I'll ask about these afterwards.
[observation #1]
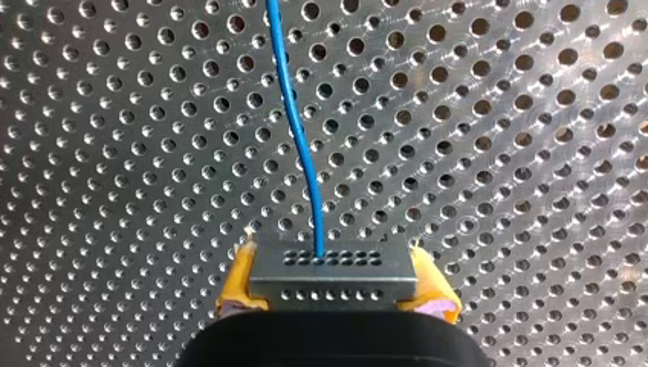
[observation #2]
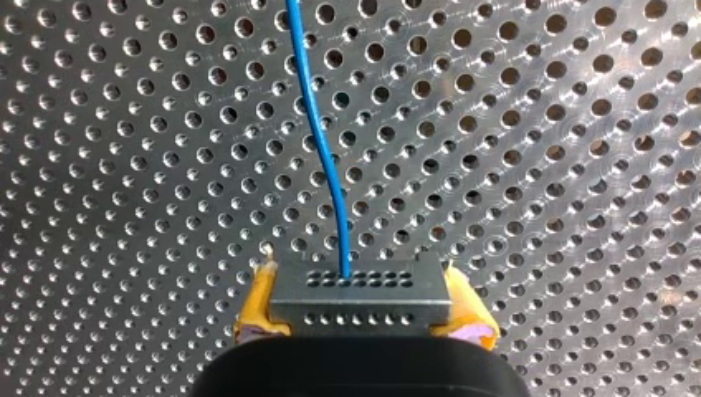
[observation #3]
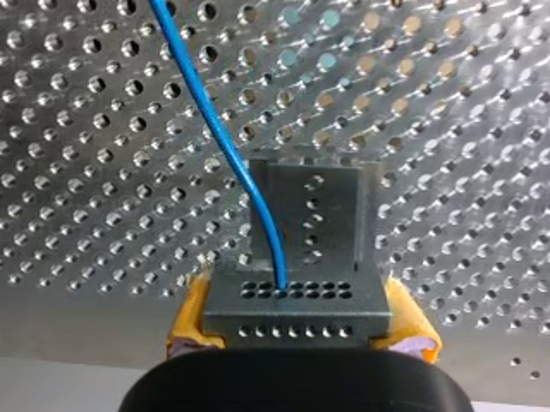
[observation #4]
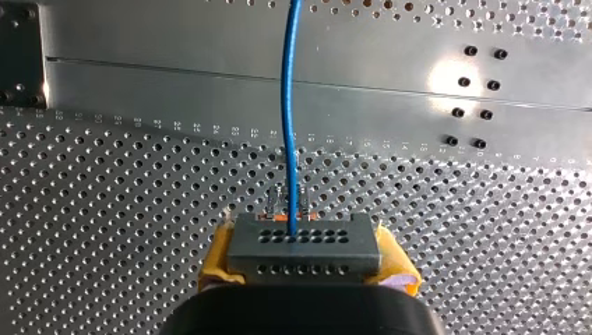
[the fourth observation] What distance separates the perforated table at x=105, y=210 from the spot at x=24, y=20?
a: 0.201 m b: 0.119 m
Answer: a
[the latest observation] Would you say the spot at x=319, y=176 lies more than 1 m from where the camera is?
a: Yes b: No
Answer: b
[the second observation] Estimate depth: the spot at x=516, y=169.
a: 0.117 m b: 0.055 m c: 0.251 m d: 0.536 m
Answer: c
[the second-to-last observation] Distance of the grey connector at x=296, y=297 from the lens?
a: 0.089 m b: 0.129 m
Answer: b
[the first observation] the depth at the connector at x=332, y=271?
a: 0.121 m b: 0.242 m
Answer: a
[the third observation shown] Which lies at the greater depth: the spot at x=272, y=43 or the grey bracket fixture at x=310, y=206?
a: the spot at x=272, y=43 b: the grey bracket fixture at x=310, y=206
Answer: a
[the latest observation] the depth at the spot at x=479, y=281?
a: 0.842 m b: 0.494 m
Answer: b
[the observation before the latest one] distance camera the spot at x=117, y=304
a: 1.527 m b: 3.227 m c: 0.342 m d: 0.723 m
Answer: c
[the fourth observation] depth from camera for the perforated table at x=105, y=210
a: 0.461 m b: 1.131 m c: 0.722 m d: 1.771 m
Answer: a
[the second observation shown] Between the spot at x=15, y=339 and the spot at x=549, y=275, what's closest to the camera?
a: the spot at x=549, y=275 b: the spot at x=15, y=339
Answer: a
